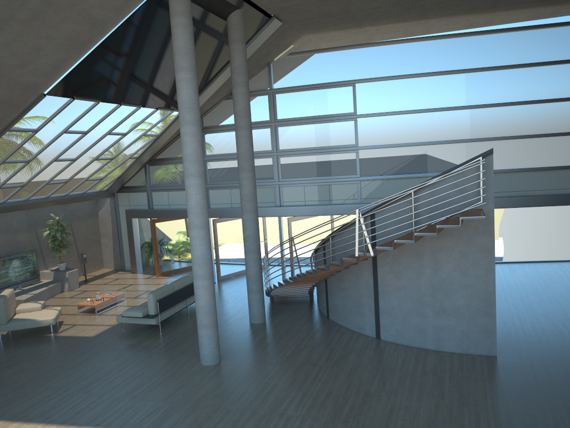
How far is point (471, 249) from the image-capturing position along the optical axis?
28.3ft

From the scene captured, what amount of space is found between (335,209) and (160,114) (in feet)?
18.3

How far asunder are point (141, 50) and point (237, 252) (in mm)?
7781

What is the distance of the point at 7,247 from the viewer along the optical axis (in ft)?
48.6

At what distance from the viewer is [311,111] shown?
1436 cm

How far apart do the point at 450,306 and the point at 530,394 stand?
198 cm

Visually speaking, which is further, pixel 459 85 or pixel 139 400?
pixel 459 85

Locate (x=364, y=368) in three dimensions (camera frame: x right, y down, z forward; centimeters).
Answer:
(138, 268, 858)

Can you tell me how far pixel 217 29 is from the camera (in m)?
10.9

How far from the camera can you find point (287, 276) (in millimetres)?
15594

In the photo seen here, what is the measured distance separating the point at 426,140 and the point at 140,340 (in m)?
9.03

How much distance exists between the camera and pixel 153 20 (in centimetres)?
921

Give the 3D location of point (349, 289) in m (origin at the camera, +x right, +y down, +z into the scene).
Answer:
(1.35, 1.59, 10.38)

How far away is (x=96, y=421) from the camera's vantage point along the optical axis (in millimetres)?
7351

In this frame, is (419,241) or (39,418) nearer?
(39,418)

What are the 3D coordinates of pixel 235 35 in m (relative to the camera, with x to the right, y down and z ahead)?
(-1.06, -3.82, 10.60)

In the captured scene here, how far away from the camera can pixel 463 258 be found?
8683mm

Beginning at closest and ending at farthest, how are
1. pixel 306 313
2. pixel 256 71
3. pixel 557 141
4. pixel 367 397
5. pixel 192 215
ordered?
pixel 367 397 < pixel 192 215 < pixel 306 313 < pixel 557 141 < pixel 256 71

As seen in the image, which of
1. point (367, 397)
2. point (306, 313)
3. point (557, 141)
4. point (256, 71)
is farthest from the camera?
point (256, 71)

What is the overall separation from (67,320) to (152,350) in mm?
3751

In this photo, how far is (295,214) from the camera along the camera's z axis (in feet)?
47.9

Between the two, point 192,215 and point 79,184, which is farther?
point 79,184

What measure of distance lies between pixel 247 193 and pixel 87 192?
25.5 feet
